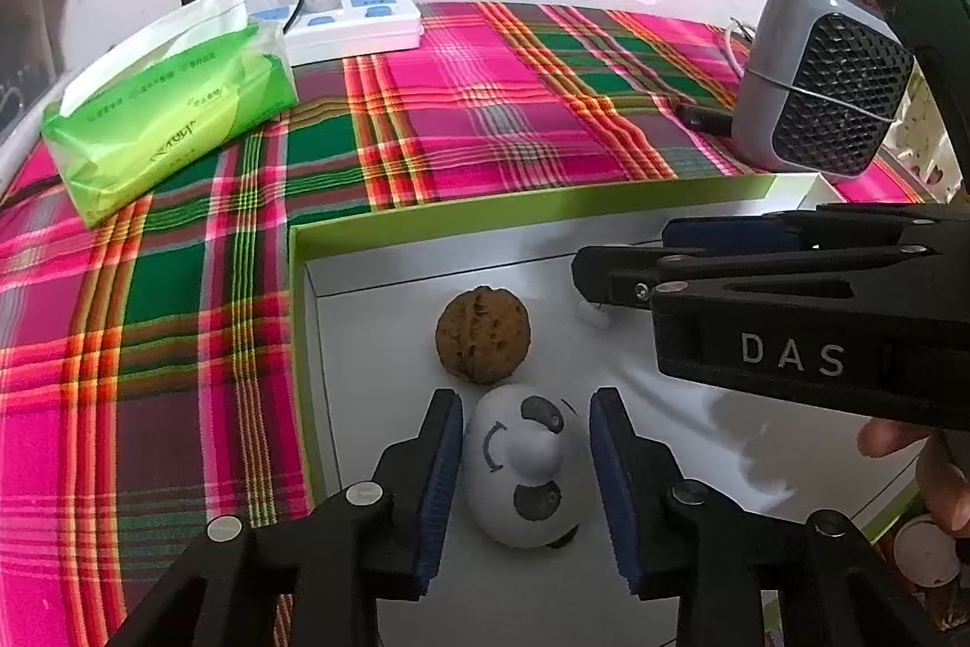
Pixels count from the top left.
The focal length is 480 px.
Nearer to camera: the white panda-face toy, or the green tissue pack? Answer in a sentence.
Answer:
The white panda-face toy is the nearer one.
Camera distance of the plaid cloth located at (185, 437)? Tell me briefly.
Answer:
Somewhere near 4.6 inches.
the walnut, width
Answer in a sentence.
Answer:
That'd be about 1.1 inches.
